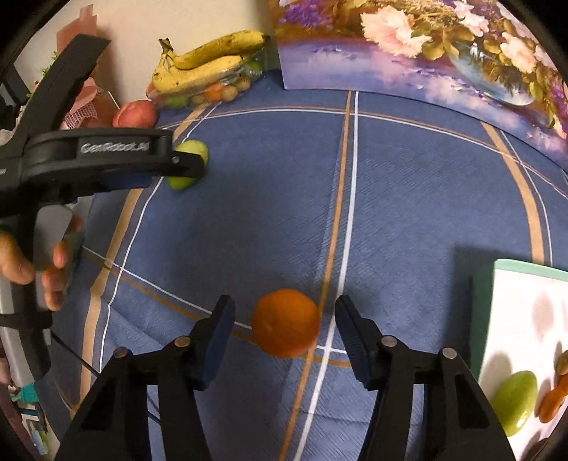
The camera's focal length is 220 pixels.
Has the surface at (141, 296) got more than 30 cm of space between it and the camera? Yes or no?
No.
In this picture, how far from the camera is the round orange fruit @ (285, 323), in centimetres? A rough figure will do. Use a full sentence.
The estimated depth of the round orange fruit @ (285, 323) from the camera is 10 cm.
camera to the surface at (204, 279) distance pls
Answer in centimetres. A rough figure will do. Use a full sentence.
The surface at (204, 279) has a depth from the camera of 15 cm.
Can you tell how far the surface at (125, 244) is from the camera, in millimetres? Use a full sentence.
From the lens, the surface at (125, 244) is about 182 mm away.
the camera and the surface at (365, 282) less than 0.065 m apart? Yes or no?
No.
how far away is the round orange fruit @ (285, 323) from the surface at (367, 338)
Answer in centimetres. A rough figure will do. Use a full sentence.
The estimated distance from the round orange fruit @ (285, 323) to the surface at (367, 338) is 4 cm.
